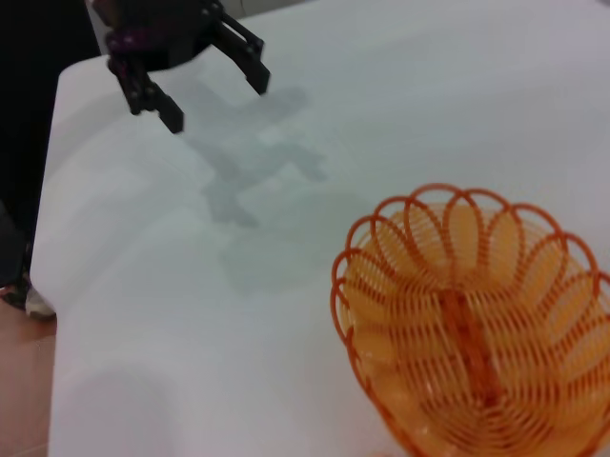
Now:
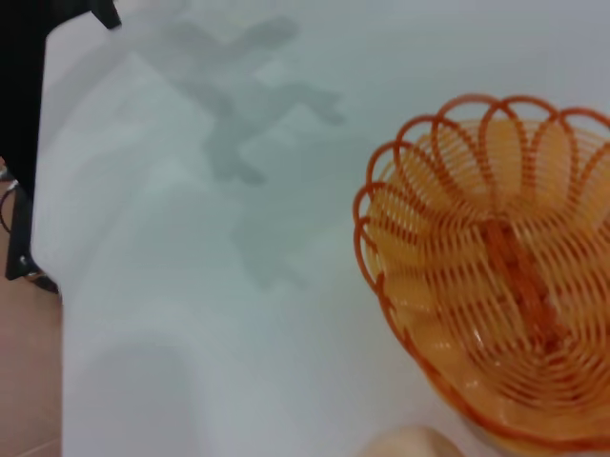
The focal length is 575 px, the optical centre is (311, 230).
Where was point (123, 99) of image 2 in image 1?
[128, 143]
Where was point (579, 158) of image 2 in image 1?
[526, 245]
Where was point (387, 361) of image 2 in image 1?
[349, 403]
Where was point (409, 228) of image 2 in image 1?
[378, 290]
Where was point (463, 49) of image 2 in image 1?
[438, 138]
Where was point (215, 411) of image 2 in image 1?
[192, 435]
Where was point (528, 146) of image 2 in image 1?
[484, 230]
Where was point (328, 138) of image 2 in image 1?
[314, 201]
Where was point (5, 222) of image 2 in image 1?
out of view
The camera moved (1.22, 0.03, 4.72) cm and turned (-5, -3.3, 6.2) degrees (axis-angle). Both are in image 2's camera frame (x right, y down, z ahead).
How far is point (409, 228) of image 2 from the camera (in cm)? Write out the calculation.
Match in image 1: (378, 290)
Lens distortion: small
Without the rotation = (378, 290) rotated by (5, 3.3, -6.2) degrees = (415, 231)
Shift in x = 415 − 409 = 6 px, too small to triangulate
Depth ≈ 32.2 cm
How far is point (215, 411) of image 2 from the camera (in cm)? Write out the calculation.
Match in image 1: (192, 435)
Lens distortion: small
Without the rotation = (192, 435) rotated by (5, 3.3, -6.2) degrees = (248, 388)
Shift in x = 248 − 215 = 33 px
Pixels from centre = 248 − 311 = -63 px
Depth = (focal length × move right − pixels from centre × move ahead) / shift = (575 × 1.22 − (-63) × 4.72) / 33 = (701.5 − (-297.36)) / 33 = 998.86 / 33 = 30.3 cm
